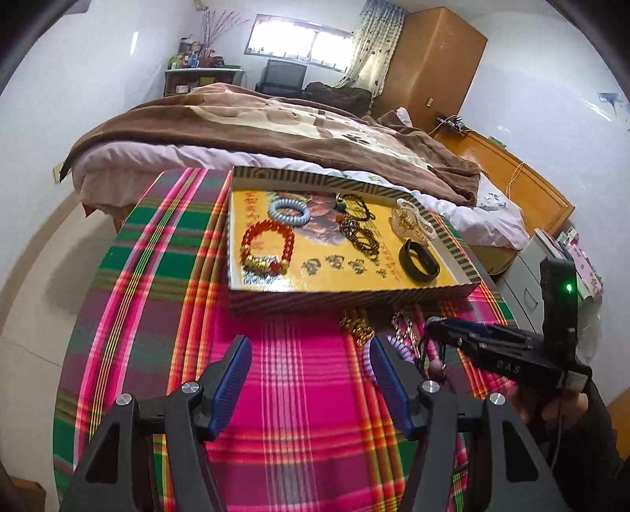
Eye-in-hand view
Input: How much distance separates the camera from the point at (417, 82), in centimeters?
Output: 144.2 centimeters
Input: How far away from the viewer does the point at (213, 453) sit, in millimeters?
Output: 117 millimeters
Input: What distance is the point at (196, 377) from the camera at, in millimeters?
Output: 150 millimeters
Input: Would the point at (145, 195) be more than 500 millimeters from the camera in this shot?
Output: no
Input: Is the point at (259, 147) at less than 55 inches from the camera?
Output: yes
